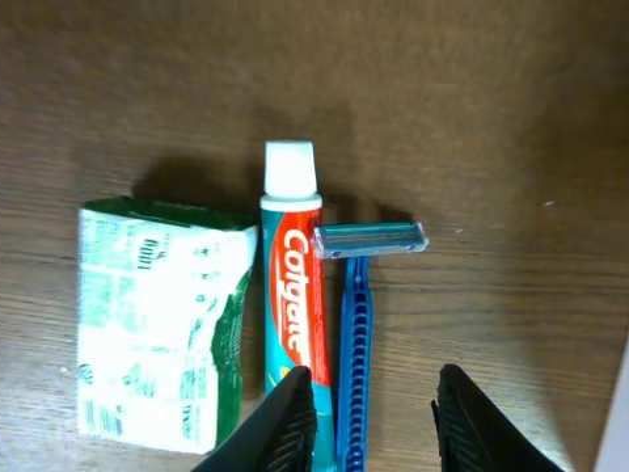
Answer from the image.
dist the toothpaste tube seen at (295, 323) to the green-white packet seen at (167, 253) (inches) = 1.9
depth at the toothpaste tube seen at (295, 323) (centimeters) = 15.4
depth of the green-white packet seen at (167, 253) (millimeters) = 140
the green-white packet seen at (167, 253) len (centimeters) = 8.6
